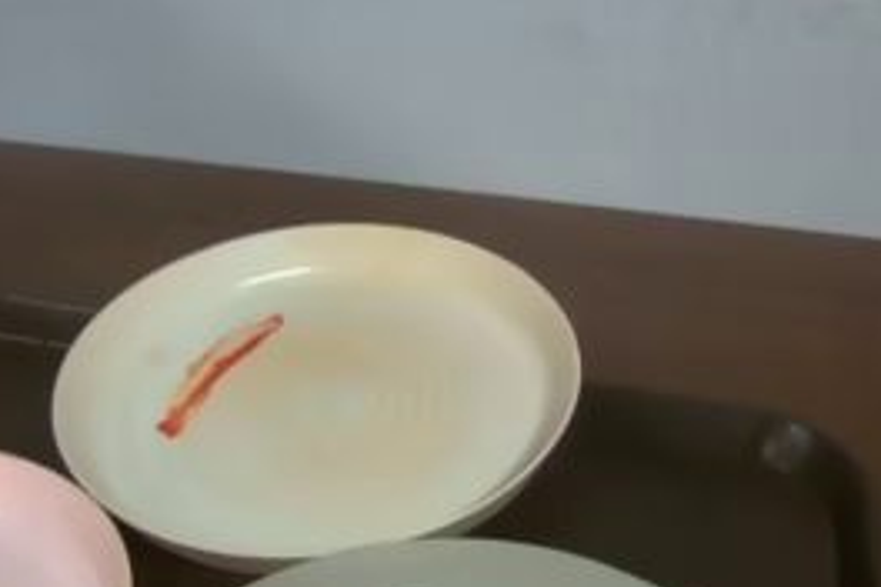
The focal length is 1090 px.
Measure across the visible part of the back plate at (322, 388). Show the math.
True size ~ 18.5 cm
Edges: (54, 436), (577, 343)
Size in the image = sqrt((577 - 54)**2 + (436 - 343)**2) = 531 px
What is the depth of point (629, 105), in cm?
60.1
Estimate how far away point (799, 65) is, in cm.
57.8
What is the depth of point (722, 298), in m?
0.541
